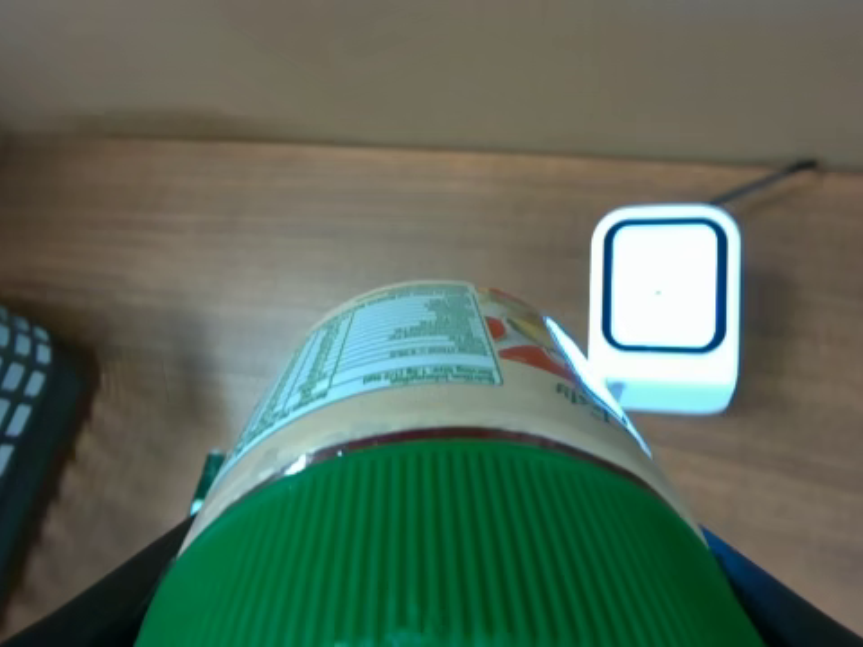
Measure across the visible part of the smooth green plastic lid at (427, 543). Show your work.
Real span ≈ 6.0 cm
Opposite edges: (193, 543), (702, 543)
Span in pixels = 702 - 193 = 509 px
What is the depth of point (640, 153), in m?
0.484
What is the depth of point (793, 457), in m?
0.376
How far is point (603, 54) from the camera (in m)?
0.396
